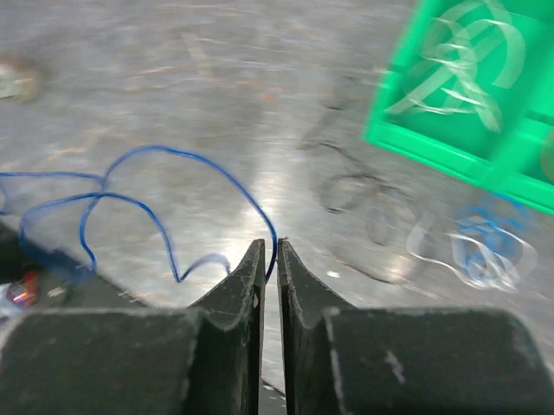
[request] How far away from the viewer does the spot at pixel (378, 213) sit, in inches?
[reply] 14.1 in
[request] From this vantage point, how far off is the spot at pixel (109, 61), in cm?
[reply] 44.9 cm
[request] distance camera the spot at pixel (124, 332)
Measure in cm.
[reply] 3.3 cm
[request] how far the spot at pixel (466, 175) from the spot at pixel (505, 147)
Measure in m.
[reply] 0.043 m
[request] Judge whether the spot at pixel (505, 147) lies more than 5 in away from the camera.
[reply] Yep
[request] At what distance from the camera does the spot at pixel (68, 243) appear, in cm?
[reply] 46.6 cm
